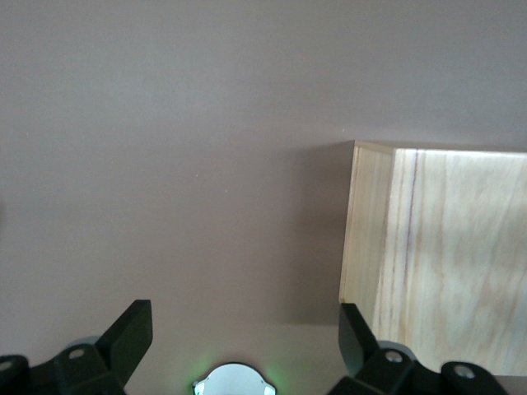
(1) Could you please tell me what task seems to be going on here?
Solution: The gripper may be getting ready to handle the wooden box or block, though it isn't clearly holding it yet.
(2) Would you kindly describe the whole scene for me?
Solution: A pale wooden box or block with visible grain sits at the right against a plain greyish-beige surface. Two black gripper fingers with screws reach in from the bottom corners, and between them is a white rounded part with a green glow beside it.
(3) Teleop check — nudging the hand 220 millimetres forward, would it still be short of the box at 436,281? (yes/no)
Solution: yes
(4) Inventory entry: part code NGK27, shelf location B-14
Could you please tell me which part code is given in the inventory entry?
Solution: The part code given is NGK27.
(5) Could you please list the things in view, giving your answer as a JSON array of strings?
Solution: ["pale wooden box or block", "two black gripper fingers", "white rounded part with a green glow", "plain greyish-beige surface"]
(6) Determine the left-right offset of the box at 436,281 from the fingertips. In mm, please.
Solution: right 257
